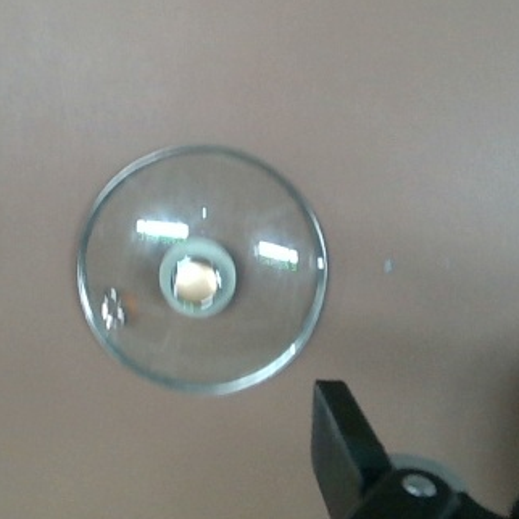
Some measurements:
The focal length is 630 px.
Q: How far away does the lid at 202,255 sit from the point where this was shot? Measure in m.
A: Somewhere near 0.59 m.
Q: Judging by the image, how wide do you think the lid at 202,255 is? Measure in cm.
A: It's about 24 cm across.
